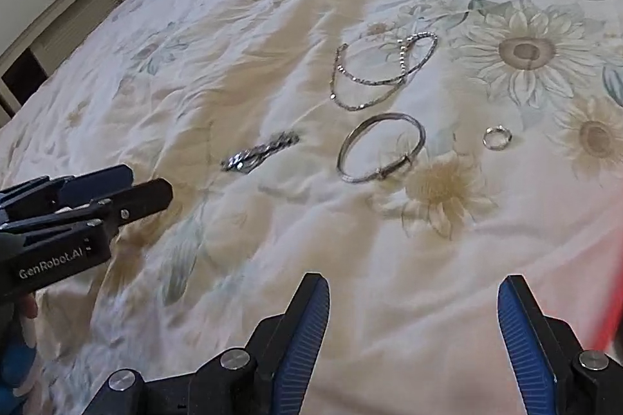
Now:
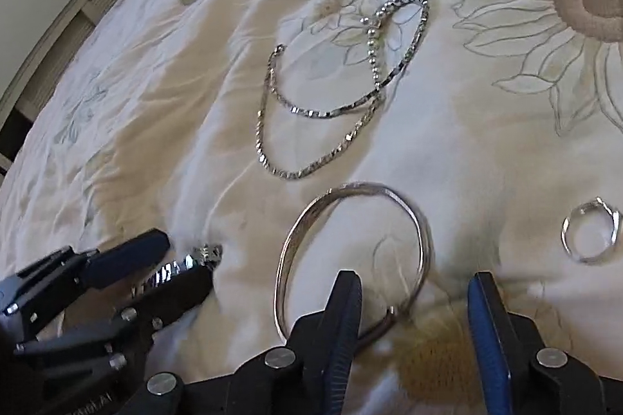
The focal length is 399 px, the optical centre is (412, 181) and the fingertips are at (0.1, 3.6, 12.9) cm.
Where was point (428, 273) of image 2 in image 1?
[422, 145]
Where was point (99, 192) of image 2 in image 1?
[204, 96]
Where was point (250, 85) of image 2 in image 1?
[325, 61]
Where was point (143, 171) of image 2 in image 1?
[242, 92]
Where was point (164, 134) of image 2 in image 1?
[260, 75]
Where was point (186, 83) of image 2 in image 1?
[278, 51]
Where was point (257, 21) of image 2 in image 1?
[329, 26]
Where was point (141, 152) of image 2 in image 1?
[242, 81]
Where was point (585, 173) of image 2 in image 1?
[496, 117]
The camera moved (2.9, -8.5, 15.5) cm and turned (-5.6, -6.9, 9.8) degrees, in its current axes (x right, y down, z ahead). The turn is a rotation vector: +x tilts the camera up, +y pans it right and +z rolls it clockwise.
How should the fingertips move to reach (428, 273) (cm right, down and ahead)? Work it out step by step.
Same point in image 1: (422, 145)
Lens distortion: small
With the camera's turn undone = (422, 145) rotated by (5.6, 6.9, -9.8) degrees = (461, 99)
Disparity in y = 99 − 273 = -174 px
Pixels from centre = 99 − 181 = -82 px
Depth = (focal length × move down − pixels from centre × move ahead) / disparity = (399 × (-8.5) − (-82) × 15.5) / (-174) = (-3391.5 − (-1271)) / (-174) = -2120.5 / (-174) = 12.2 cm
Right of the camera = (x − centre x) × depth / focal length = (428 − 412) × 12.2 / 399 = 0.5 cm
Down from the camera = (y − centre y) × depth / focal length = (273 − 181) × 12.2 / 399 = 2.8 cm
From the fingertips = (right, down, depth) − fingertips = (0.5, 2.8, 12.2) − (0.1, 3.6, 12.9) = (0.4, -0.8, -0.7) cm
Would the fingertips close on that exact spot? yes
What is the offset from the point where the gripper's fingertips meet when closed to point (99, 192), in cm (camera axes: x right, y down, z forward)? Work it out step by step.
Same point in image 1: (204, 96)
Lens distortion: too large to triangulate
Depth by eye ≈ 20.6 cm
Right of the camera ≈ -21.0 cm
Down from the camera ≈ 0.7 cm
From the fingertips = (right, down, depth) − fingertips = (-21.0, 0.7, 20.6) − (0.1, 3.6, 12.9) = (-21.1, -2.9, 7.7) cm
Would the fingertips close on that exact spot? no
